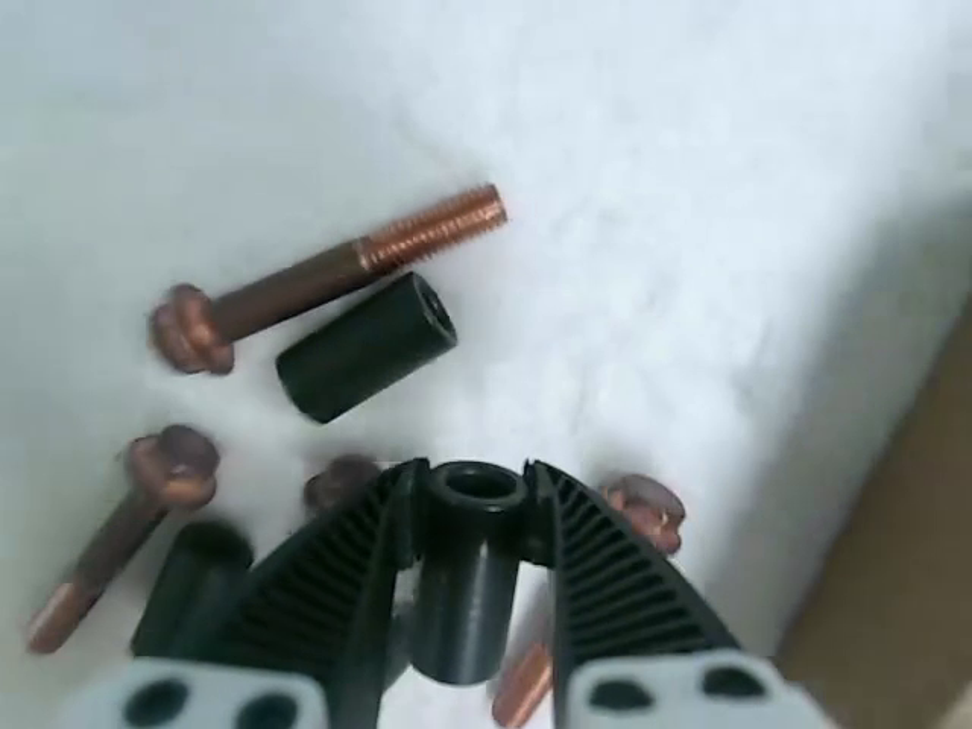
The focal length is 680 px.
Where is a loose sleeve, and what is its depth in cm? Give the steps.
Pixel: (366, 347)
Endpoints: (289, 394), (441, 303)
Span in the image = √((441 - 289)² + (394 - 303)²) = 177 px
True span ≈ 3.6 cm
Distance = focal length · true span / span in the image = 680 · 3.6 / 177 = 13.8 cm
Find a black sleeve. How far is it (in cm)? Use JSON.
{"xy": [457, 615], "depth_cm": 12.2}
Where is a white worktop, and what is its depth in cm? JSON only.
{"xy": [684, 183], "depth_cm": 13.8}
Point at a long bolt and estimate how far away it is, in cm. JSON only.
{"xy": [321, 274], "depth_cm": 13.6}
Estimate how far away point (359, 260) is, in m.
0.135
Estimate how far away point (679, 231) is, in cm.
14.1
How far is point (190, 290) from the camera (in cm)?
13.7
